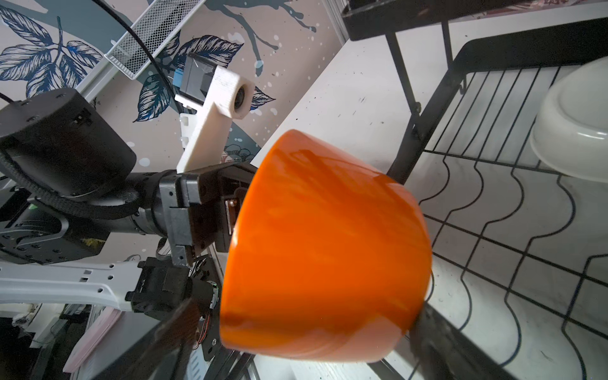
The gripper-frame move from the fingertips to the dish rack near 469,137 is 22 centimetres to the right, 1 centimetre up and 22 centimetres forward.
